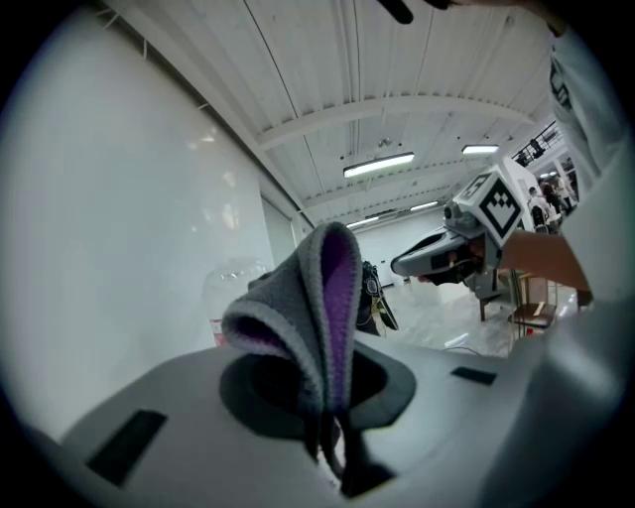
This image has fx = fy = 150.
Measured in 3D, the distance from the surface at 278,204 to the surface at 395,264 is 8 ft.
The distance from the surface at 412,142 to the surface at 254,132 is 8 ft.
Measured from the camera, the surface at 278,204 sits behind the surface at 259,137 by 4 ft.
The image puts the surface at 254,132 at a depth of 4 ft.
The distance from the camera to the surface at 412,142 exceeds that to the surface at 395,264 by 6 ft.
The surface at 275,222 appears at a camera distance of 8 ft.
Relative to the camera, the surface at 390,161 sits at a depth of 6 ft.
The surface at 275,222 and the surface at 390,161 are 7 ft apart.
